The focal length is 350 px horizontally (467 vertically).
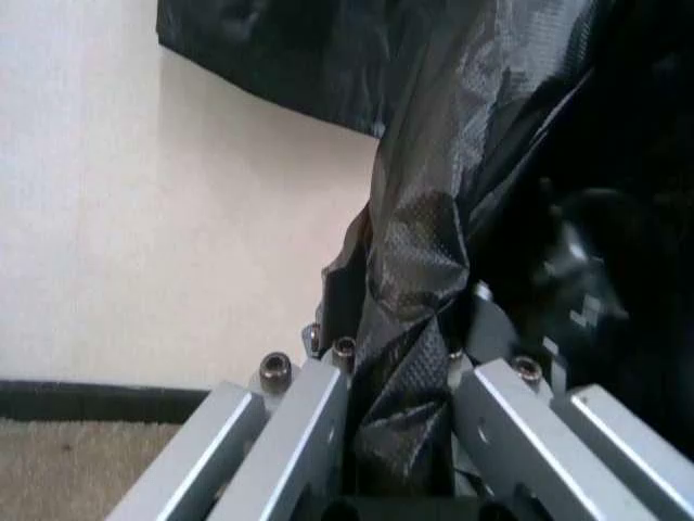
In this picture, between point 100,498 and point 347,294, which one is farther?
point 100,498

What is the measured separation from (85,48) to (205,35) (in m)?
0.12

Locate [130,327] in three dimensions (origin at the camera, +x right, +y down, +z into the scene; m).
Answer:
(-0.270, 0.061, 0.439)

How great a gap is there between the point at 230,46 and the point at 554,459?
11.33 inches

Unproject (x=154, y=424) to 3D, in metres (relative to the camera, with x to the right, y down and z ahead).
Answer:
(-0.281, 0.180, 0.515)

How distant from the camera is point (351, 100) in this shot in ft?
1.06

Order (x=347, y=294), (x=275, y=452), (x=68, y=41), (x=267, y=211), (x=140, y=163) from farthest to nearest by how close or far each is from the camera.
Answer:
(x=267, y=211)
(x=140, y=163)
(x=68, y=41)
(x=347, y=294)
(x=275, y=452)

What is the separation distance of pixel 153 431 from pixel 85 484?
0.09 m

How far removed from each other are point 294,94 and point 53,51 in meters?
0.21

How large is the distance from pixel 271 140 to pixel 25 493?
1.375 ft

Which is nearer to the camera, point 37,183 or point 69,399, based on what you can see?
point 37,183

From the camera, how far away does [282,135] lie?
38.6cm

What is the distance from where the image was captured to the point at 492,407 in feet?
0.25

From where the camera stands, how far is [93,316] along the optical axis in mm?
418

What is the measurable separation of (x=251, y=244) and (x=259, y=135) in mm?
106

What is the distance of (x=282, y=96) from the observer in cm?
28.9

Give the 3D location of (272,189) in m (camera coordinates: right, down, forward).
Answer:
(-0.084, -0.064, 0.411)

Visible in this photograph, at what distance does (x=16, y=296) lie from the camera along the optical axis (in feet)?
1.25

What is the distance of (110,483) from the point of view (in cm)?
44.4

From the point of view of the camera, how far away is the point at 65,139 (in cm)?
32.7

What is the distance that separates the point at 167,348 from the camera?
47.1 cm

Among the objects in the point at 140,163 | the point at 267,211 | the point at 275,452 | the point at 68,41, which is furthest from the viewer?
the point at 267,211

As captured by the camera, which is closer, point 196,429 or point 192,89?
point 196,429
